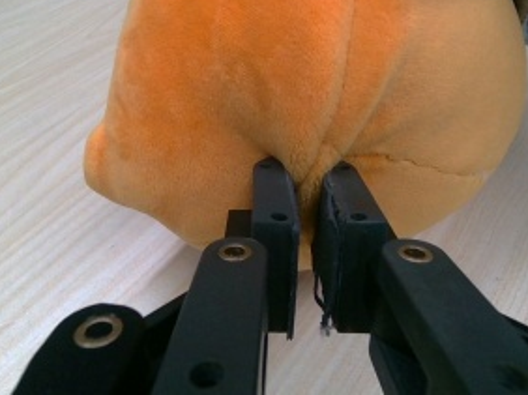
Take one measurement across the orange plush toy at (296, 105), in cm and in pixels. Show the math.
Actual span ≈ 11.6 cm
Opposite edges: (107, 105), (523, 105)
Apparent span = 523 - 107 = 416 px
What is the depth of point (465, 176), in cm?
11.7
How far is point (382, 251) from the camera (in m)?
0.073
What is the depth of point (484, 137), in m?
0.109
